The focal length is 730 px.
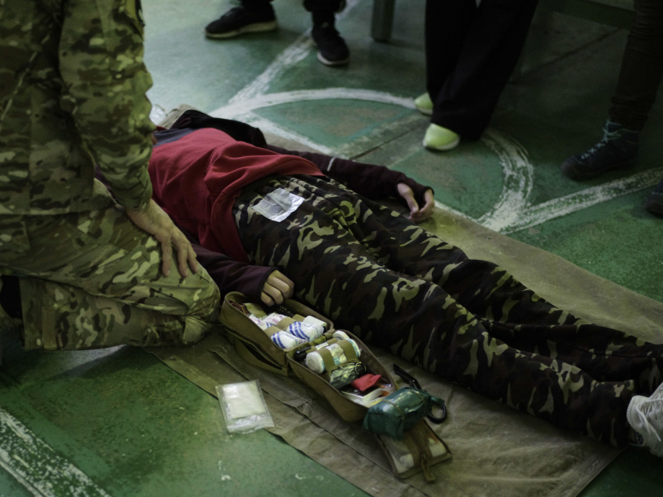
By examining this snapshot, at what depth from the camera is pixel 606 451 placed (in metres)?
1.73

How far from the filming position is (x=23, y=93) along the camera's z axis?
1.48m

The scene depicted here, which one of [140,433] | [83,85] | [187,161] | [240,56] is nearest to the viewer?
[83,85]

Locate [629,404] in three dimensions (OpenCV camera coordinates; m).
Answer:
(0.68, 0.35, 1.68)

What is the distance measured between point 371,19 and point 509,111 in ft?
3.98

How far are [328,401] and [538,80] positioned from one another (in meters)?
2.51

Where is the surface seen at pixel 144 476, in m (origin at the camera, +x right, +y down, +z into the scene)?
(-0.42, 0.51, 1.62)

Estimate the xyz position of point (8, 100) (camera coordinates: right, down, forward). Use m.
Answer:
(-0.65, -0.30, 1.47)

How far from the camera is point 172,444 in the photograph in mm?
1704

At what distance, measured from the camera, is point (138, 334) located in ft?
6.21

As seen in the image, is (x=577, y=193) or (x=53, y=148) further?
(x=577, y=193)

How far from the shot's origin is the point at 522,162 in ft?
10.00

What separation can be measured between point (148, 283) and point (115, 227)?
0.18 metres

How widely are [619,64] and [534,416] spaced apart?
8.98 ft

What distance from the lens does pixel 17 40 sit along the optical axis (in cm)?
142

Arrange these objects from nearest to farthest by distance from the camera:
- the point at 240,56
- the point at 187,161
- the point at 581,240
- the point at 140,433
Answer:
the point at 140,433, the point at 187,161, the point at 581,240, the point at 240,56

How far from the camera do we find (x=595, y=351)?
6.12 ft

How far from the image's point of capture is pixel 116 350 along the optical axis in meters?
1.97

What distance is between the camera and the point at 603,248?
2.54 m

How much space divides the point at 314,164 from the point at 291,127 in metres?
0.92

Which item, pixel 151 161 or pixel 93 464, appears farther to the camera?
pixel 151 161

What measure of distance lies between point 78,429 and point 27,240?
1.54 ft

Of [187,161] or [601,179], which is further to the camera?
[601,179]
